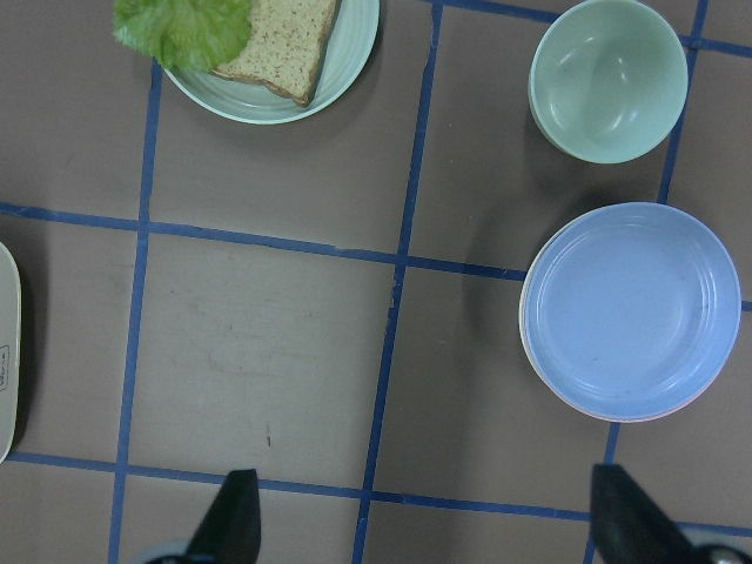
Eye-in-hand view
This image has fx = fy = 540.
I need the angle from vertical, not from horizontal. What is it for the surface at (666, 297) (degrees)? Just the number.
86
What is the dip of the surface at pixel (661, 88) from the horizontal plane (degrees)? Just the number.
55
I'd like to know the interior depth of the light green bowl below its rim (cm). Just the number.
4.5
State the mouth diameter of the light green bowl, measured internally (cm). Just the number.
12.4
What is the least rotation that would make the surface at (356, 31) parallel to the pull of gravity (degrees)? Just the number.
71
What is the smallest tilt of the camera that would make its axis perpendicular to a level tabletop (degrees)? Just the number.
7
